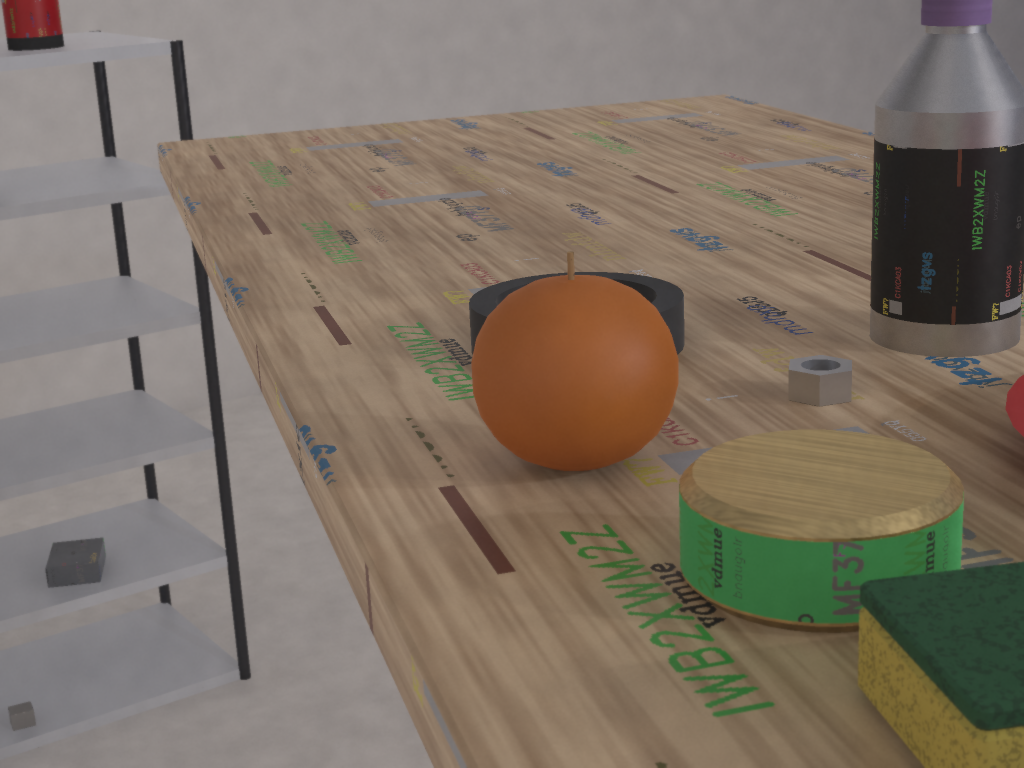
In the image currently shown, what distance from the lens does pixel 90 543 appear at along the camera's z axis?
207.0 cm

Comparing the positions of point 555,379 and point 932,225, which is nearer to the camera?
point 555,379

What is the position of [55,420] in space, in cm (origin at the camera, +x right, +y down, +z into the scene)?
(-62.3, 5.0, 212.6)

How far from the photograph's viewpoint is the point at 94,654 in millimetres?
2193

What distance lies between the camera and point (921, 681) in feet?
1.210

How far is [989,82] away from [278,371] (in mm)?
342

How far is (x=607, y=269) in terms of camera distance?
88.9 cm

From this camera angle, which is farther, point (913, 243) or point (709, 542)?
point (913, 243)

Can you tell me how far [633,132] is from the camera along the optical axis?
54.45 inches

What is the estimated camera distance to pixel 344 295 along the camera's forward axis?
0.859 meters

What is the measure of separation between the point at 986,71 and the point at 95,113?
8.554 ft

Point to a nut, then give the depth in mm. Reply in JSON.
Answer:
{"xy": [820, 380], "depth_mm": 636}

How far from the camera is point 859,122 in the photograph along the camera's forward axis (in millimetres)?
4254

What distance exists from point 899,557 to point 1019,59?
447.5 cm

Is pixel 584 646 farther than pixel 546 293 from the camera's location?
No

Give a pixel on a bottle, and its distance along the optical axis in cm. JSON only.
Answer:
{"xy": [949, 193], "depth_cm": 67.6}

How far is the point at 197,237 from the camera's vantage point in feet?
3.583

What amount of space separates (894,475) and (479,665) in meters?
0.137

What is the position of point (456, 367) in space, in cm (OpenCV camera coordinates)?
(-2.6, -0.8, 71.8)
